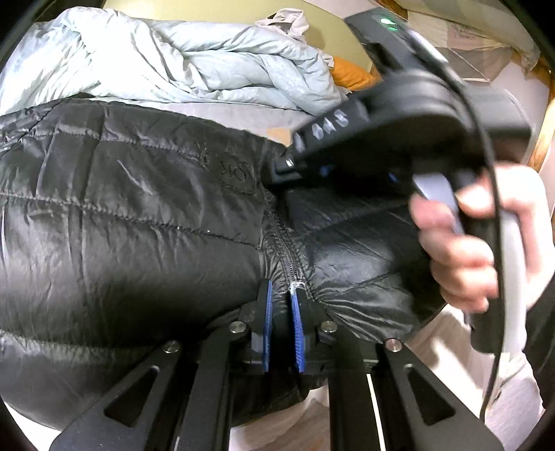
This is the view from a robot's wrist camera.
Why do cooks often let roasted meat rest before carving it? Resting helps the meat keep more of its juices when it is cut.
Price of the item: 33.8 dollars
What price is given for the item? The item's price is 33.8 dollars.
How far is point x=243, y=294 from where the picture was taken in inches? Roughly is fine. Format: JSON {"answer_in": 4}
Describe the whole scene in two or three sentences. A hand holds a dark gripper device over a shiny black quilted garment with a zipper, spread on a pale surface. The gripper's dark jaws with blue strips reach in near the zip. Behind it are a crumpled pale blue-white fabric and something orange.
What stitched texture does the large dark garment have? Horizontal quilted, puffy sections
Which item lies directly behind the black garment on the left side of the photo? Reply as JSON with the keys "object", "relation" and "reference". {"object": "crumpled pale fabric", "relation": "behind", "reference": "black garment"}
